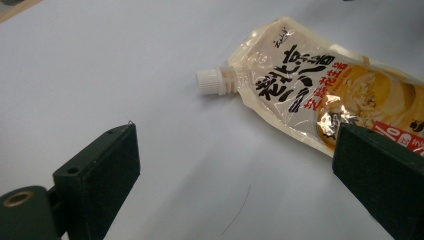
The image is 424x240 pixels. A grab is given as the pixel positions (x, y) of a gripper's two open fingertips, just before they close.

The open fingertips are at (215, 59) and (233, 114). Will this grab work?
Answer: Yes

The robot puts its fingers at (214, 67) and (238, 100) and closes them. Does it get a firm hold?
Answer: Yes

